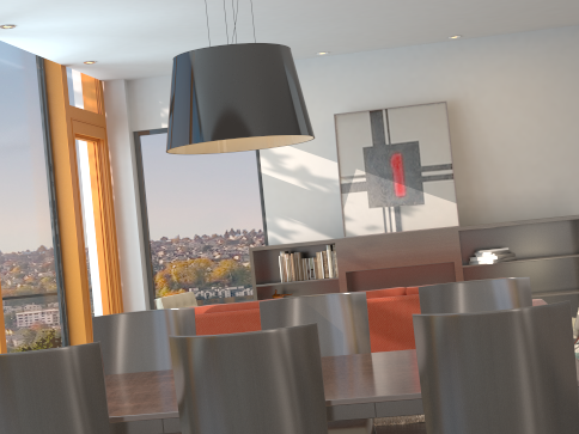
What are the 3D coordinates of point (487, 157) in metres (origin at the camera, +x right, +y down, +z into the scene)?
(2.10, -0.64, 11.24)

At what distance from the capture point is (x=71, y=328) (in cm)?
1042

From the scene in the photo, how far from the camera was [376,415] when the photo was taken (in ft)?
11.1

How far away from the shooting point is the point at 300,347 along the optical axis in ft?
10.6

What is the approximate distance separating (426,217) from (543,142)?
1.49 m

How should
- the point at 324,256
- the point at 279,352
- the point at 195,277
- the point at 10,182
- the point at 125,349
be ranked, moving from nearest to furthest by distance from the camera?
the point at 279,352 < the point at 125,349 < the point at 10,182 < the point at 324,256 < the point at 195,277

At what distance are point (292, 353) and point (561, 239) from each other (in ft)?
27.1

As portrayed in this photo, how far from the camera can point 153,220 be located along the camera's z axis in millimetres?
11872

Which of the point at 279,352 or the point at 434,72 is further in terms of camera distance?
the point at 434,72

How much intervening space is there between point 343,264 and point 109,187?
2.76 meters

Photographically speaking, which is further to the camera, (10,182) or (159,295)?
(159,295)

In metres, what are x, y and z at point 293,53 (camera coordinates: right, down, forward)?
(0.04, -1.72, 11.11)

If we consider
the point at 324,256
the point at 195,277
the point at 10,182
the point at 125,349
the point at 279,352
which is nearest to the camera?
the point at 279,352

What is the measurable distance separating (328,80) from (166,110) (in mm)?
1830

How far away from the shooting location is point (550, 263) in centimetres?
1100

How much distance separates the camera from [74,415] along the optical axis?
333cm

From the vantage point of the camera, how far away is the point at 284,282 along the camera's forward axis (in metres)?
10.9

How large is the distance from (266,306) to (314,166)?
692 centimetres

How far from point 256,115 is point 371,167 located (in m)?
7.48

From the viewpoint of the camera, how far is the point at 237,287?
38.5 ft

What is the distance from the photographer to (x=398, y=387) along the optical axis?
347 centimetres

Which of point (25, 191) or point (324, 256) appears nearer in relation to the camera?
point (25, 191)

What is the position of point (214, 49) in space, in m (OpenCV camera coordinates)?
(-0.27, -0.60, 3.81)
